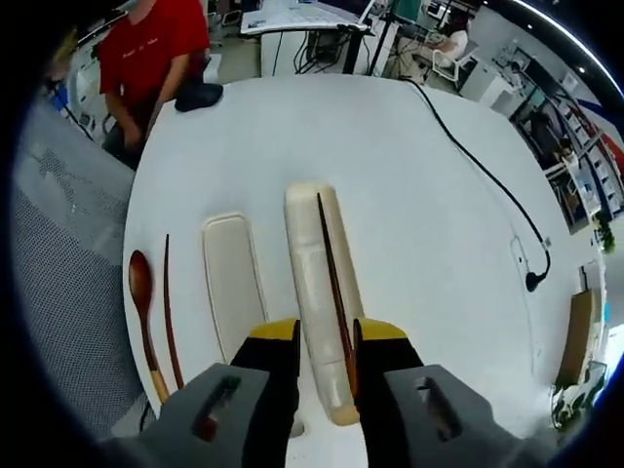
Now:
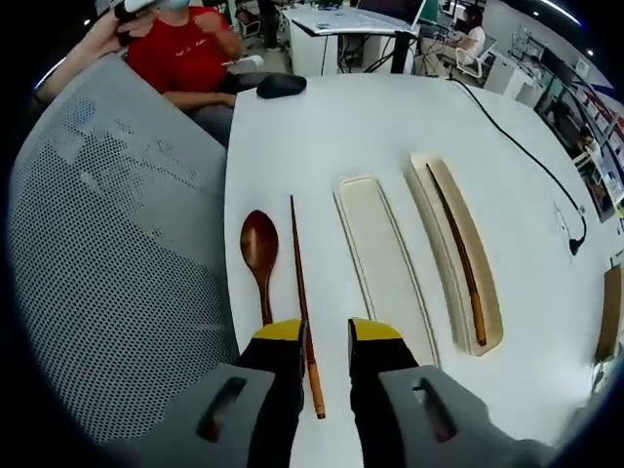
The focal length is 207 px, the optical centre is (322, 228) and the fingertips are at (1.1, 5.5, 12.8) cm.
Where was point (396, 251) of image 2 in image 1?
[253, 296]
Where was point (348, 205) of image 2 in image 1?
[211, 247]
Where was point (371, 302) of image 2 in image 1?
[224, 344]
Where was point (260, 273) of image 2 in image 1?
[140, 307]
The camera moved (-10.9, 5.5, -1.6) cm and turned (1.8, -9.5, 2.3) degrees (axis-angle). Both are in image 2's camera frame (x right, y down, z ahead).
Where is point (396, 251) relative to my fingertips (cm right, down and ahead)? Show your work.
Same point in image 1: (253, 296)
Lens distortion: too large to triangulate
Depth ~ 20.1 cm
Right of the camera ~ 7.6 cm
Down from the camera ~ 2.3 cm
From the fingertips = (right, down, depth) - fingertips = (7.6, 2.3, 20.1) - (1.1, 5.5, 12.8) = (6.5, -3.2, 7.3) cm
Between the fingers? no
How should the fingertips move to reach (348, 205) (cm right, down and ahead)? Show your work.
Same point in image 1: (211, 247)
Lens distortion: too large to triangulate
Depth ~ 22.5 cm
Right of the camera = (x - centre x) * depth / focal length = (348 - 322) * 22.5 / 207 = 2.8 cm
Down from the camera = (y - centre y) * depth / focal length = (205 - 228) * 22.5 / 207 = -2.5 cm
From the fingertips = (right, down, depth) - fingertips = (2.8, -2.5, 22.5) - (1.1, 5.5, 12.8) = (1.7, -8.0, 9.7) cm
Between the fingers? no
